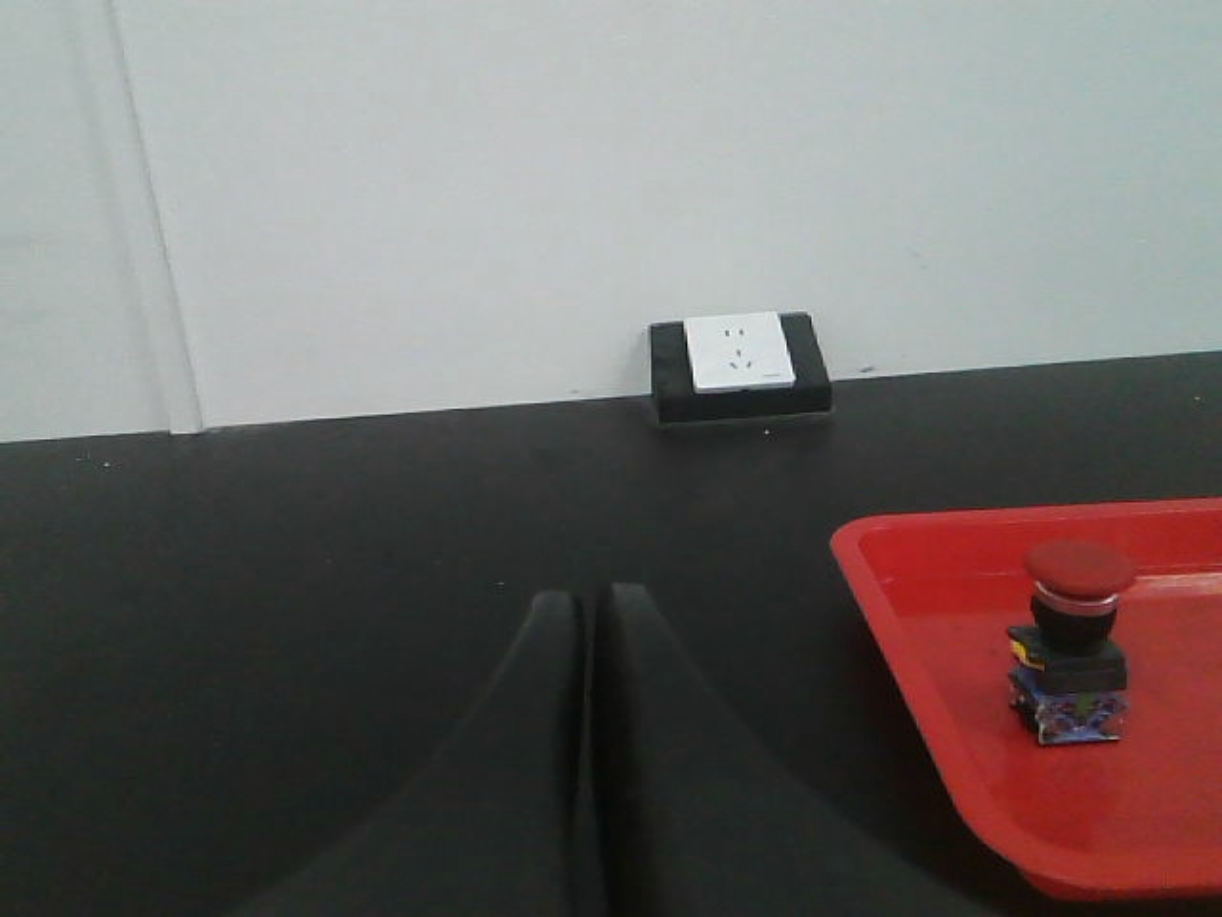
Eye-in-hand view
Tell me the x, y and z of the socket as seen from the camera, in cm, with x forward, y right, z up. 83.2, 12.6, 5.8
